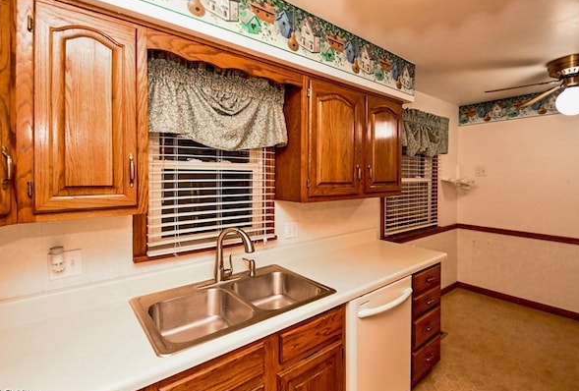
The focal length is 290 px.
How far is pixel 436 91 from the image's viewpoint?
3.12m

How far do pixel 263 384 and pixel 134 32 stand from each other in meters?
1.49

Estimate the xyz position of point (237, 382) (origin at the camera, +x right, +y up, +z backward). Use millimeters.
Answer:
(-194, -701, -1107)

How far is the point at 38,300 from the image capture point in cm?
122

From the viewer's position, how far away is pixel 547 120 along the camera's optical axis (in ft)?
9.95

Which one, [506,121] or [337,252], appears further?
[506,121]

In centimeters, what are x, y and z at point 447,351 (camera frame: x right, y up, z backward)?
(134, -132, -244)

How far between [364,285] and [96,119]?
142cm

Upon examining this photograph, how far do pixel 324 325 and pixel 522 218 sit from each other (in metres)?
3.13

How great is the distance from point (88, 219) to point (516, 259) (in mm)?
4062

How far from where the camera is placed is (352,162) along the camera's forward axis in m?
1.94

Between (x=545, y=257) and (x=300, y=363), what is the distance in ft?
10.7

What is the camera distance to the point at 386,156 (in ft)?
7.13

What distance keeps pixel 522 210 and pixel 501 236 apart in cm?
38

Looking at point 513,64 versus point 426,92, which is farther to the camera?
point 426,92

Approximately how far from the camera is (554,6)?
1.54m

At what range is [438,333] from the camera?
2.17 metres

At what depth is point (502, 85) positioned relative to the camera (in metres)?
2.91

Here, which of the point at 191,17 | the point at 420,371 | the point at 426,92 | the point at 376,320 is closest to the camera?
the point at 191,17

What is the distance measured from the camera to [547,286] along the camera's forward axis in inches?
121

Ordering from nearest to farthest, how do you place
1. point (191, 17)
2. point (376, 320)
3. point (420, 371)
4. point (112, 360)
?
point (112, 360), point (191, 17), point (376, 320), point (420, 371)

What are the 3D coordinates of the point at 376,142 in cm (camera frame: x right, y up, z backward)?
(63, 38, -209)
